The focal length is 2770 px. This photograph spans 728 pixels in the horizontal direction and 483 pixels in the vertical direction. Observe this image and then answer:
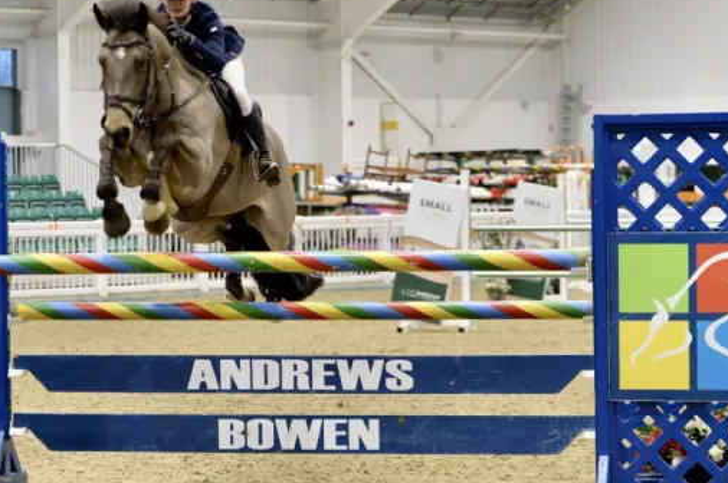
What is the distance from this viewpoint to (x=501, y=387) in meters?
10.2

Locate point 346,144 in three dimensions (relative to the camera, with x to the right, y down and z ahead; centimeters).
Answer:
(-33, -177, 5057)

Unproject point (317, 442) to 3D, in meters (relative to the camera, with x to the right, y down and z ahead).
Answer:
(-0.17, 0.74, 10.24)

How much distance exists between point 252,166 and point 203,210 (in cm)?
44

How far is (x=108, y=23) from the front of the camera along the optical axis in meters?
11.4

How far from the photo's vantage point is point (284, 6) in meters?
50.6

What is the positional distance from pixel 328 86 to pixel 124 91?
3996cm

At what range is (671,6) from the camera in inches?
2094

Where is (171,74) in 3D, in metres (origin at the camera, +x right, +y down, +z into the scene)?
(-0.84, -0.74, 12.13)

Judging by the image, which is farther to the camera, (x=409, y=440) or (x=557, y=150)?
(x=557, y=150)

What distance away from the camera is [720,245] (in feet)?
30.7

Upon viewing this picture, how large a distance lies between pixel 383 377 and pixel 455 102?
45.5m

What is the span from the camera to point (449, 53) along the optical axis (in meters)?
55.6

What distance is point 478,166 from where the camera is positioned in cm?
4461

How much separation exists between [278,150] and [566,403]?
246 centimetres

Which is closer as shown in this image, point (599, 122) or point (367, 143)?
point (599, 122)

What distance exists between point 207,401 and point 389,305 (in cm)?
588

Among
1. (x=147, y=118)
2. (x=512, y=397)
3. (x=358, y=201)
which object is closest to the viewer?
(x=147, y=118)

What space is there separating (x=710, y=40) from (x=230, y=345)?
1271 inches

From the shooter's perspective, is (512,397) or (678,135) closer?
(678,135)

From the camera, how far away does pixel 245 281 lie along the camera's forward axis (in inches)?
1047

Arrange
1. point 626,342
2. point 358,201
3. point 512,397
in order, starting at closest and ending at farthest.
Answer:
point 626,342 → point 512,397 → point 358,201

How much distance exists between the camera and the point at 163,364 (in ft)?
34.5
